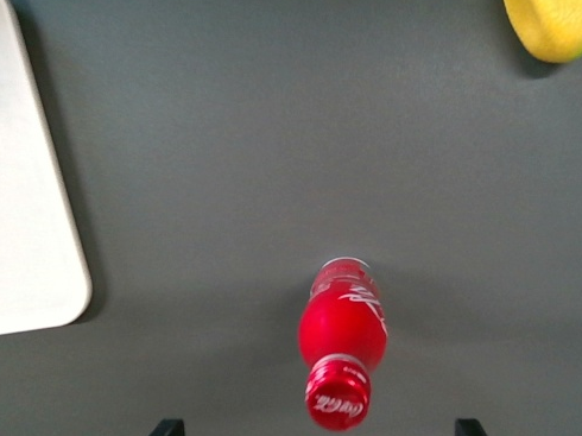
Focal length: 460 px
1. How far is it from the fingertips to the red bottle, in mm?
64
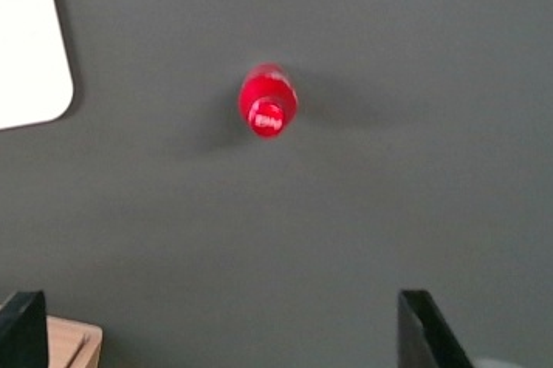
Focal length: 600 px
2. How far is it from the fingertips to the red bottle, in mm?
309
